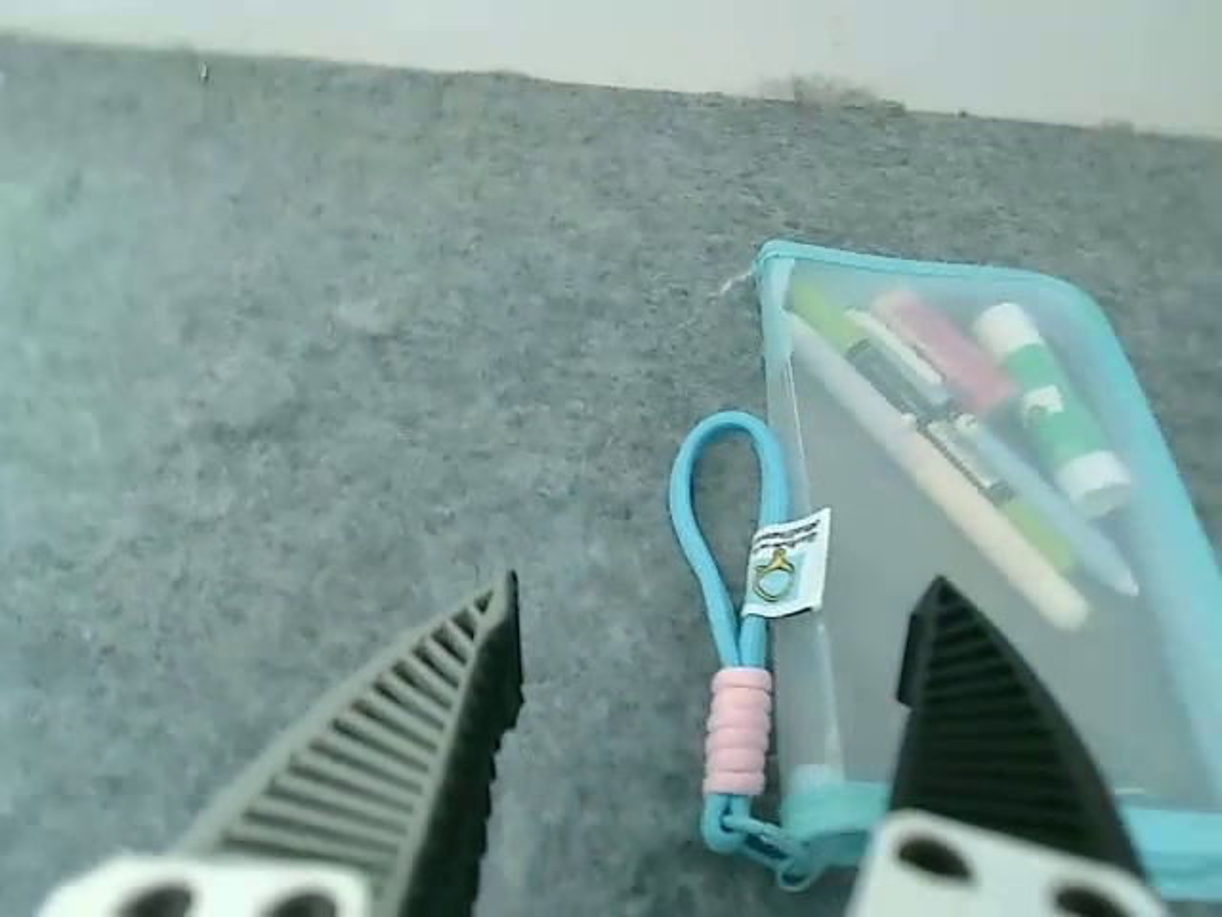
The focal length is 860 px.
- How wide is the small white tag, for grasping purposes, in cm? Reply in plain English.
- I'd estimate 2.3cm.
